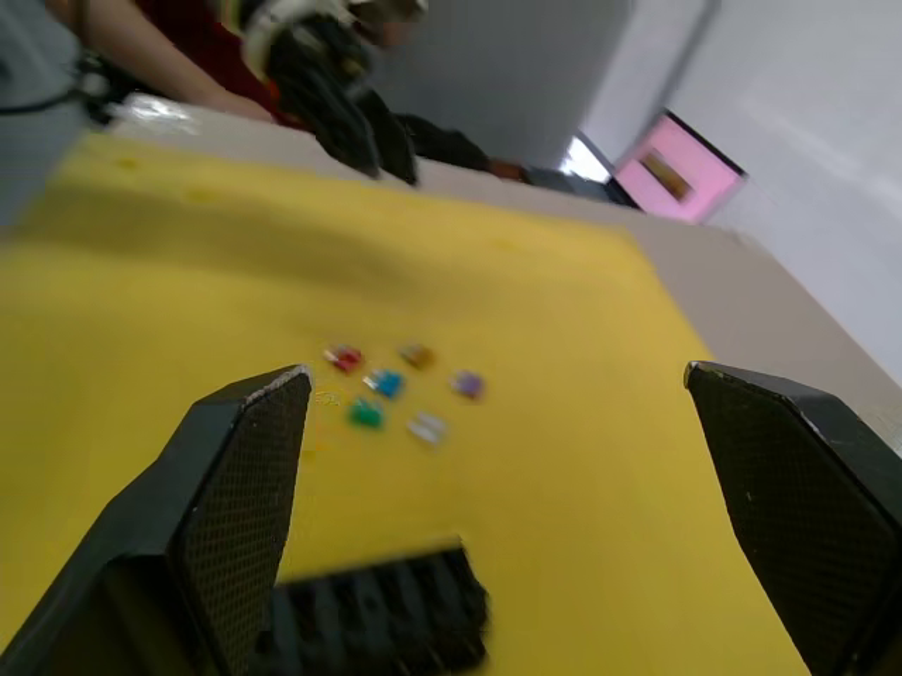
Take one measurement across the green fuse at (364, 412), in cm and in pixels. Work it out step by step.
Physical span ~ 1.8 cm
Opposite edges: (351, 408), (383, 418)
Span in pixels = sqrt((383 - 351)**2 + (418 - 408)**2) = 34 px
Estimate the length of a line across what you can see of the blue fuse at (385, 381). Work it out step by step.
Physical span ~ 2.1 cm
Opposite edges: (370, 373), (401, 390)
Span in pixels = sqrt((401 - 370)**2 + (390 - 373)**2) = 35 px
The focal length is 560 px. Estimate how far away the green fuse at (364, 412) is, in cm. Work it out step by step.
Distance = focal length * physical span / span in pixels = 560 * 1.8 / 34 = 29.6 cm
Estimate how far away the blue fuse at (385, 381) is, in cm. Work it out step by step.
Distance = focal length * physical span / span in pixels = 560 * 2.1 / 35 = 33.6 cm
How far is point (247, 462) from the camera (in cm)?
7.2
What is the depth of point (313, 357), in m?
0.327
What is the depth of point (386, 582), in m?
0.213
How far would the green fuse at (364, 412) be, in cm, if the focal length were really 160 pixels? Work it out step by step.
Distance = focal length * physical span / span in pixels = 160 * 1.8 / 34 = 8.5 cm
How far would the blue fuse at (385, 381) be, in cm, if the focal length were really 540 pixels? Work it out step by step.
Distance = focal length * physical span / span in pixels = 540 * 2.1 / 35 = 32.4 cm
